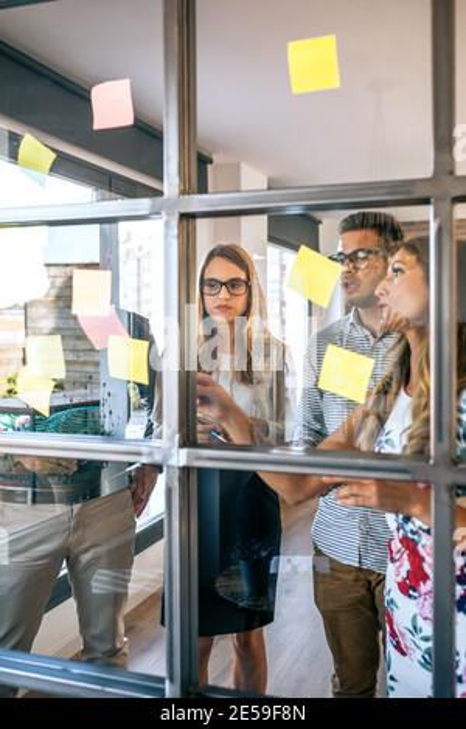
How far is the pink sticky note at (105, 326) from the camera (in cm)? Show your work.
Edges: (80, 315), (99, 350)
Real size ≈ 7.7 cm
Apparent size = sqrt((99 - 80)^2 + (350 - 315)^2) = 40 px
Focal length ≈ 630 px
Distance from the camera = focal length * real size / apparent size = 630 * 7.7 / 40 = 121.3 cm
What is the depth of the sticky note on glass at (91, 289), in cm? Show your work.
Edges: (91, 269), (91, 316)
Real size ≈ 9.1 cm
Apparent size = 316 - 269 = 47 px
Distance from the camera = focal length * real size / apparent size = 630 * 9.1 / 47 = 122.0 cm
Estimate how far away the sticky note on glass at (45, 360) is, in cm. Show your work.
Edges: (56, 334), (56, 381)
Real size ≈ 9.4 cm
Apparent size = 381 - 334 = 47 px
Distance from the camera = focal length * real size / apparent size = 630 * 9.4 / 47 = 126.0 cm
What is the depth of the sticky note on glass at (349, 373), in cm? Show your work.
Edges: (320, 366), (370, 382)
Real size ≈ 8.1 cm
Apparent size = sqrt((370 - 320)^2 + (382 - 366)^2) = 52 px
Distance from the camera = focal length * real size / apparent size = 630 * 8.1 / 52 = 98.1 cm
